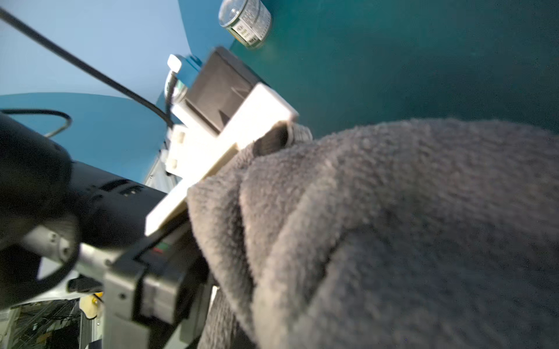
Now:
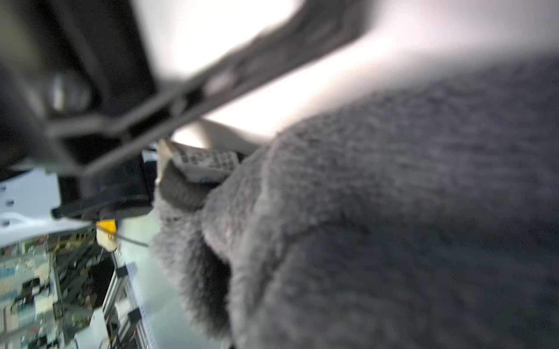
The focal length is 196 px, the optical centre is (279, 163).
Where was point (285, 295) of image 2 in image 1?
moved
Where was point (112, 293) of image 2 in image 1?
out of view
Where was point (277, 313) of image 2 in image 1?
moved
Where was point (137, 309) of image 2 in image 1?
out of view
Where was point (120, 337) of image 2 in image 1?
out of view
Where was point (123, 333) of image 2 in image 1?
out of view
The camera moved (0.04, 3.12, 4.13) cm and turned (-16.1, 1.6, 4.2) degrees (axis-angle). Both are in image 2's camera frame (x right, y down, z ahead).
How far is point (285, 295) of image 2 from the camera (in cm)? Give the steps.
Same point in image 1: it moved, so can't triangulate
Depth by eye ≈ 4.2 cm
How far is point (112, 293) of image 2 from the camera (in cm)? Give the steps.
Same point in image 1: out of view, so can't triangulate
Depth by eye ≈ 58.8 cm
